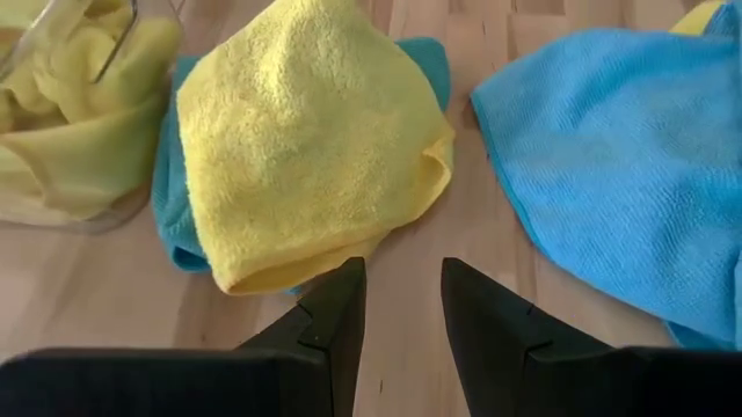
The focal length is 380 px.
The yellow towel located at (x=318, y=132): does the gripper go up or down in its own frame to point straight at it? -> up
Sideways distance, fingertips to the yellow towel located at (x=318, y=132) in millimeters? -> 38 left
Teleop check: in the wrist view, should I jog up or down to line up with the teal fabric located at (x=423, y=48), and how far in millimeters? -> 74 up
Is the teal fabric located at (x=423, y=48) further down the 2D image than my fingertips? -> no
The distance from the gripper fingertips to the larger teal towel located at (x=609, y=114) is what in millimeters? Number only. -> 172
